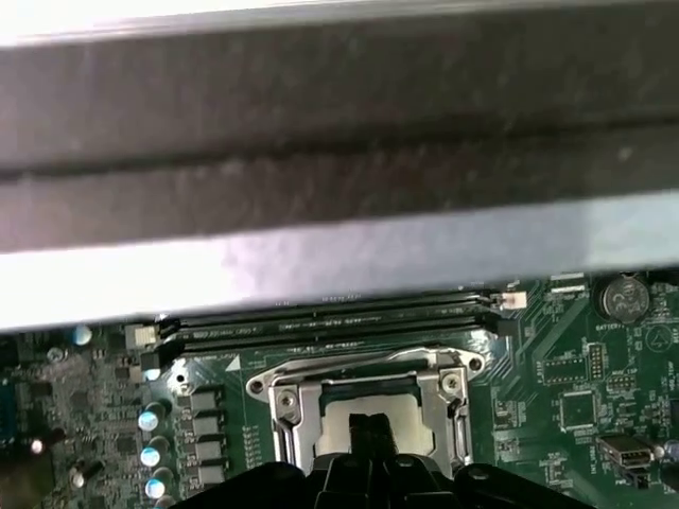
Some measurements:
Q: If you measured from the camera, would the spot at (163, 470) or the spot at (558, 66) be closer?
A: the spot at (558, 66)
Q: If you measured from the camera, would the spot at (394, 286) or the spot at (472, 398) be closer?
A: the spot at (394, 286)
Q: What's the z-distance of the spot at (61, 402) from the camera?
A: about 176 millimeters
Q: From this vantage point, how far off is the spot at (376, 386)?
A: about 176 millimeters
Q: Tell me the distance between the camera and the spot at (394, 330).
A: about 178 millimeters
